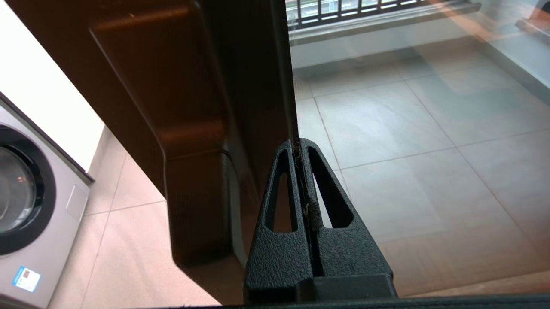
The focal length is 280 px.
Measured from the camera, point <99, 128> is 5.6 ft away.
Relative to the camera, point <107, 135> sits at a depth of 5.8 ft.
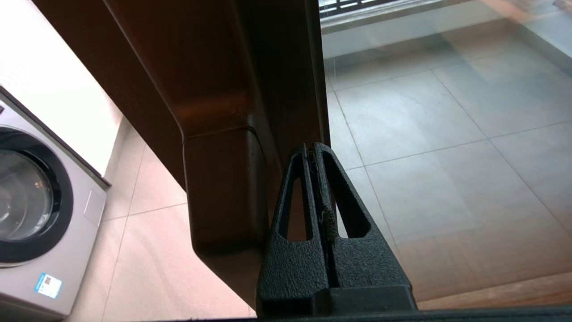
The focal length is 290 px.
Measured from the camera, point <398, 15> is 5.9 ft away.
Relative to the camera, point <149, 157> sits at a depth of 5.4 ft.
